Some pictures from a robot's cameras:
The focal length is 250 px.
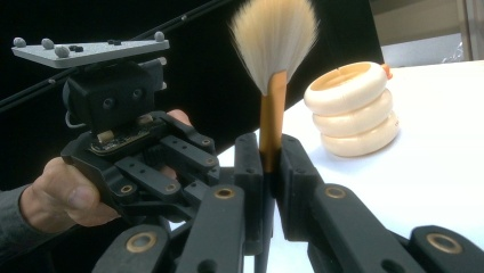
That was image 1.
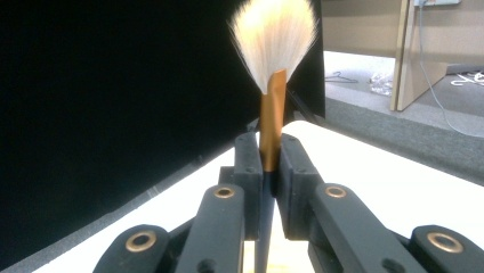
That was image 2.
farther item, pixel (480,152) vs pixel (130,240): pixel (480,152)
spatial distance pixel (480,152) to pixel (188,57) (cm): 147.9
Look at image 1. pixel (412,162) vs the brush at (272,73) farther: pixel (412,162)
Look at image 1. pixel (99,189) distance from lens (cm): 13.6
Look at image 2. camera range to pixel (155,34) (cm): 52.8
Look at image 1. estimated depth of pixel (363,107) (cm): 29.3
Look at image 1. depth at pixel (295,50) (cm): 8.1
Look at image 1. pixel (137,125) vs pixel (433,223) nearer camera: pixel (137,125)
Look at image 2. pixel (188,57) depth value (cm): 58.7
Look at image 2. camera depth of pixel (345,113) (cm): 178.6
